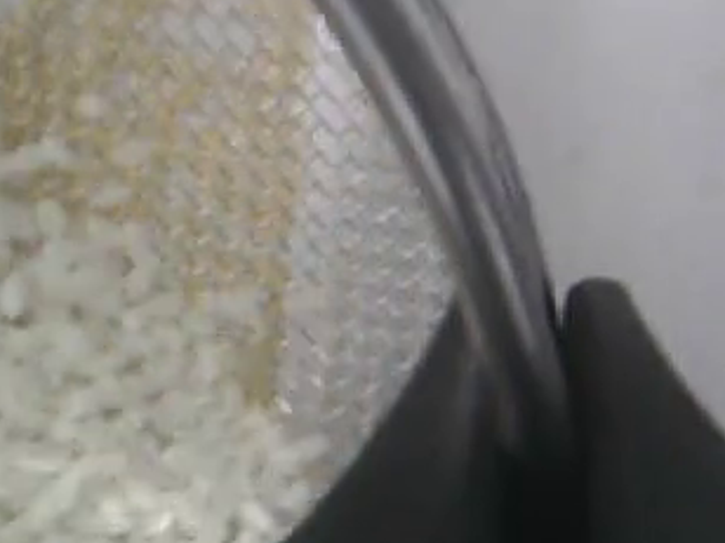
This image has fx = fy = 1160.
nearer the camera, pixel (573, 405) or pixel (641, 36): pixel (573, 405)
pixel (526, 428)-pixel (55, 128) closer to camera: pixel (526, 428)
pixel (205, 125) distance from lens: 147 millimetres
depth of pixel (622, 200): 218 millimetres
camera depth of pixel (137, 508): 154 millimetres
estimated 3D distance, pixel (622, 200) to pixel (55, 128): 111 millimetres
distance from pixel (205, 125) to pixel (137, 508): 48 millimetres
